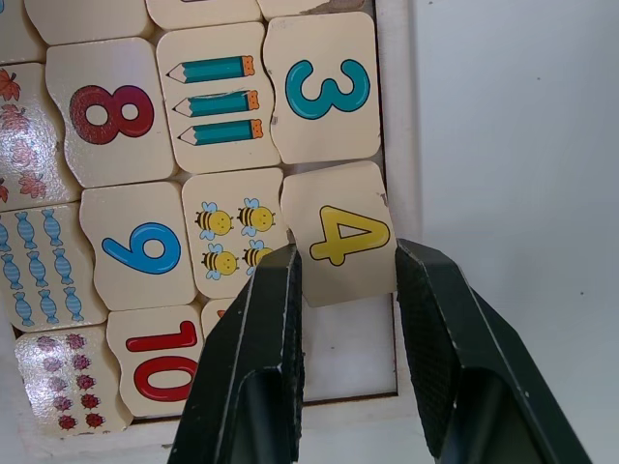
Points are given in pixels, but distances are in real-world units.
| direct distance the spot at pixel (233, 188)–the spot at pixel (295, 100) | 30 millimeters. |
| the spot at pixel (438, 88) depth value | 107 millimeters. |
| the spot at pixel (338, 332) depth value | 120 millimeters. |
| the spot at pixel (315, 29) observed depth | 99 millimeters. |
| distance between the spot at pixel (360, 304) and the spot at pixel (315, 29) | 80 millimeters. |
